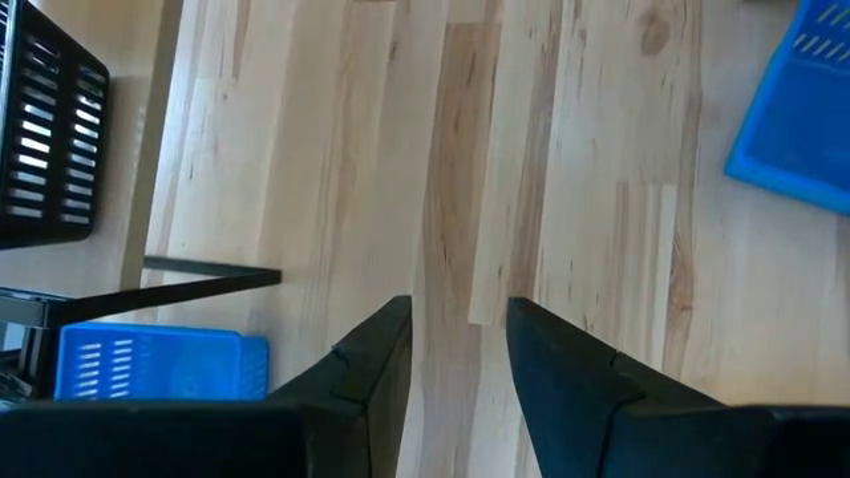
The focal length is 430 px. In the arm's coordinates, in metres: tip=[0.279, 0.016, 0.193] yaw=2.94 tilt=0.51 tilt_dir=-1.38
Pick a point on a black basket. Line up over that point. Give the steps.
Black basket: pixel (55, 86)
Going straight down, the gripper lands at: (506, 303)
Error right in the image ~ -0.183 m
Error up in the image ~ 0.098 m
Image right, in the arm's axes = (cos(yaw), sin(yaw)) = (cos(2.94), sin(2.94)) = (-0.980, 0.200)
Image up, in the arm's axes = (-sin(yaw), cos(yaw)) = (-0.200, -0.980)
Move = error right * image right + error up * image up = -0.183 * (-0.980, 0.200) + 0.098 * (-0.200, -0.980) = (0.160, -0.133) m
Goal = tip + move = (0.279, 0.016) + (0.160, -0.133) = (0.439, -0.117) m
Distance to move = sqrt(0.160**2 + (-0.133)**2) = 0.208 m
Lined up before the move (within 0.02 m)? 0.208 >= 0.02, so no
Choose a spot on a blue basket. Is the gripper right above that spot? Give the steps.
Blue basket: pixel (125, 363)
Going straight down, the gripper lands at: (506, 303)
Error right in the image ~ -0.320 m
Error up in the image ~ -0.049 m
Image right, in the arm's axes = (cos(yaw), sin(yaw)) = (cos(2.94), sin(2.94)) = (-0.980, 0.200)
Image up, in the arm's axes = (-sin(yaw), cos(yaw)) = (-0.200, -0.980)
Move = error right * image right + error up * image up = -0.320 * (-0.980, 0.200) + (-0.049) * (-0.200, -0.980) = (0.323, -0.016) m
Goal = tip + move = (0.279, 0.016) + (0.323, -0.016) = (0.602, 0.000) m
Distance to move = sqrt(0.323**2 + (-0.016)**2) = 0.323 m
Lined up (within 0.02 m)? 0.323 >= 0.02, so no
